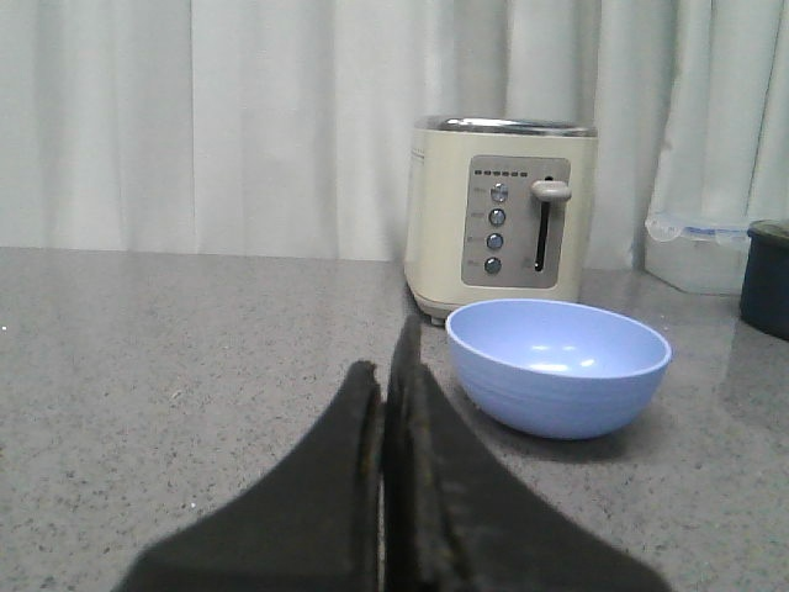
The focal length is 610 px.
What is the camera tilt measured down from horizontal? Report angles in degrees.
About 17°
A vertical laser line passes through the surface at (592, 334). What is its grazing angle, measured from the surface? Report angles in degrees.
About 21°
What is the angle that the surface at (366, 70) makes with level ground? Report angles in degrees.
About 89°
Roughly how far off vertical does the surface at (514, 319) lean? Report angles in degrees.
About 25°
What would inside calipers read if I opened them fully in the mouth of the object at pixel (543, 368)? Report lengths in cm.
About 12.8 centimetres
